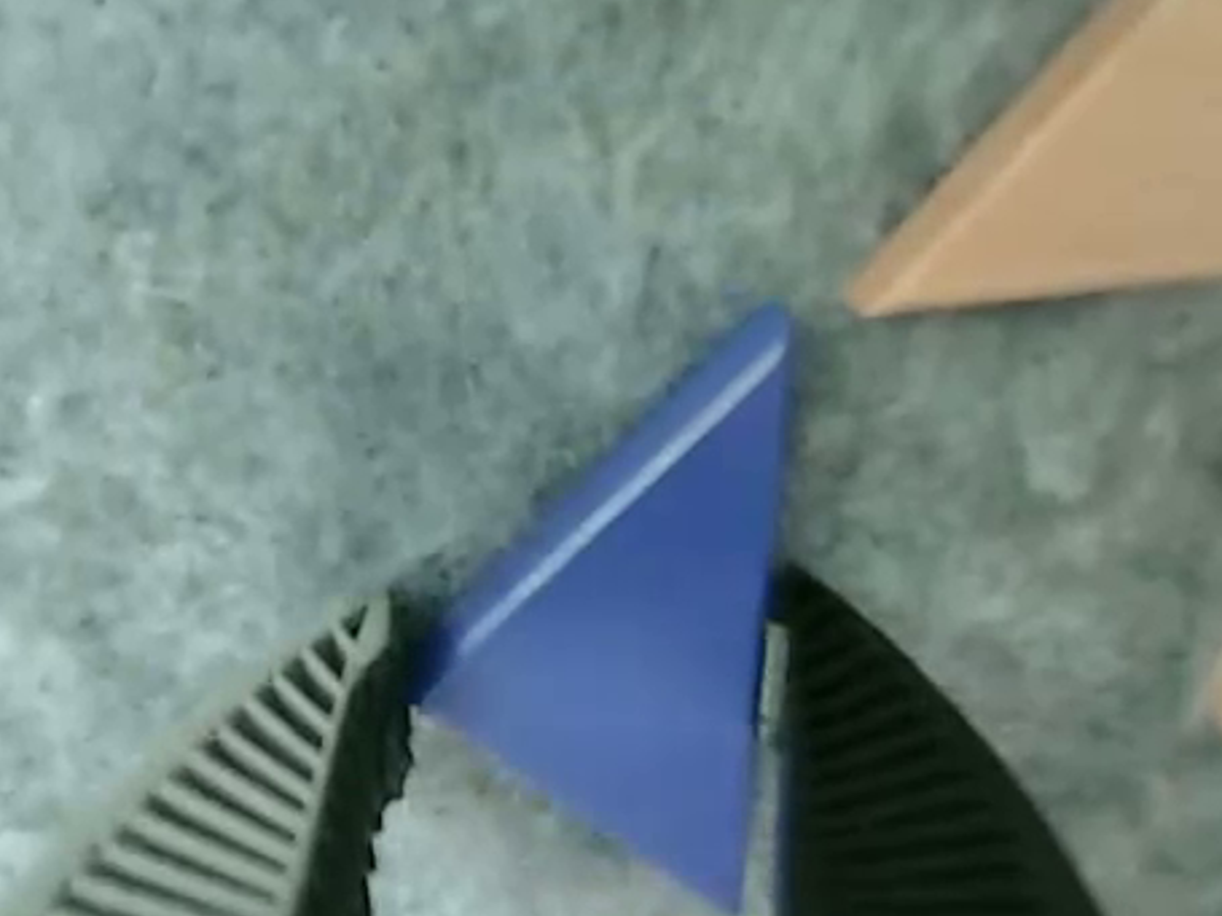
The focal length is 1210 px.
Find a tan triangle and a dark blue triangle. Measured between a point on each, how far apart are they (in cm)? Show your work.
Tan triangle: at (1158, 146), depth ≈ 9.1 cm
Dark blue triangle: at (635, 603), depth ≈ 11.0 cm
Offset across the image ≈ 5.2 cm
Depth offset = 11.0 - 9.1 = 1.9 cm
Straight-line distance = √(offset across the image² + depth offset²) = √(5.2² + 1.9²) = 5.5 cm
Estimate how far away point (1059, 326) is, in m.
0.102
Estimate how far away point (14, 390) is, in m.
0.111
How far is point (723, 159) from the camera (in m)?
0.097
